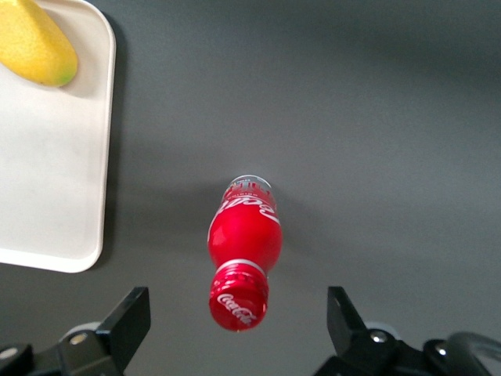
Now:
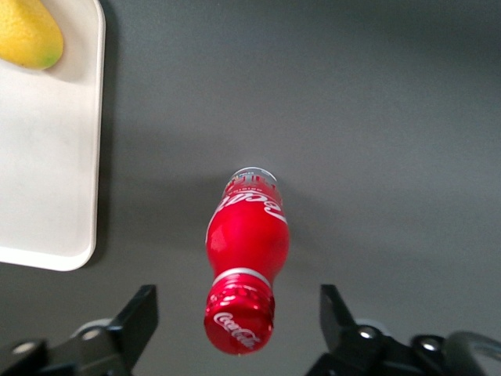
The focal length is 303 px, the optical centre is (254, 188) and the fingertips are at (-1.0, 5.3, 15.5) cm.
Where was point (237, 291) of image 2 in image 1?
[236, 276]
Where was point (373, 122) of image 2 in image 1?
[359, 134]
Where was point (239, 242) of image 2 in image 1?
[237, 238]
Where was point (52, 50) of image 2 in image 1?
[68, 70]
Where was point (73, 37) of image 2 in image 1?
[86, 57]
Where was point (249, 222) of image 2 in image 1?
[246, 222]
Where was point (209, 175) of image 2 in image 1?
[209, 183]
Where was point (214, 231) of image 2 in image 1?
[216, 230]
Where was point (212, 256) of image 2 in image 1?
[214, 251]
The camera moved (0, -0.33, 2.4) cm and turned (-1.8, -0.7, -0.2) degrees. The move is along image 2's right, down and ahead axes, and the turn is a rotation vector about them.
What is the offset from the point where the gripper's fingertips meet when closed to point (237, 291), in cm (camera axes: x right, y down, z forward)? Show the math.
In image 1: (236, 276)
Lens distortion: small
Corrected for the turn = (236, 276) rotated by (1.8, 0.7, 0.2) degrees = (240, 266)
Disparity in y = 266 − 291 = -25 px
Pixels from centre = 266 − 188 = 78 px
Depth = (focal length × move down − pixels from centre × move ahead) / disparity = (303 × (-0.33) − 78 × 2.4) / (-25) = (-99.99 − 187.2) / (-25) = -287.19 / (-25) = 11.5 cm
Right of the camera = (x − centre x) × depth / focal length = (237 − 254) × 11.5 / 303 = -0.6 cm
Down from the camera = (y − centre y) × depth / focal length = (291 − 188) × 11.5 / 303 = 3.9 cm
From the fingertips = (right, down, depth) − fingertips = (-0.6, 3.9, 11.5) − (-1.0, 5.3, 15.5) = (0.4, -1.4, -4.0) cm
Between the fingers? no
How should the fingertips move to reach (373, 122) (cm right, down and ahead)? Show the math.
In image 1: (359, 134)
Lens distortion: small
Corrected for the turn = (359, 134) rotated by (1.8, 0.7, 0.2) degrees = (364, 124)
Disparity in x = 364 − 373 = -9 px, too small to triangulate
Depth by eye ≈ 27.3 cm
Right of the camera ≈ 10.9 cm
Down from the camera ≈ -6.0 cm
From the fingertips = (right, down, depth) − fingertips = (10.9, -6.0, 27.3) − (-1.0, 5.3, 15.5) = (11.9, -11.3, 11.8) cm
Between the fingers? no
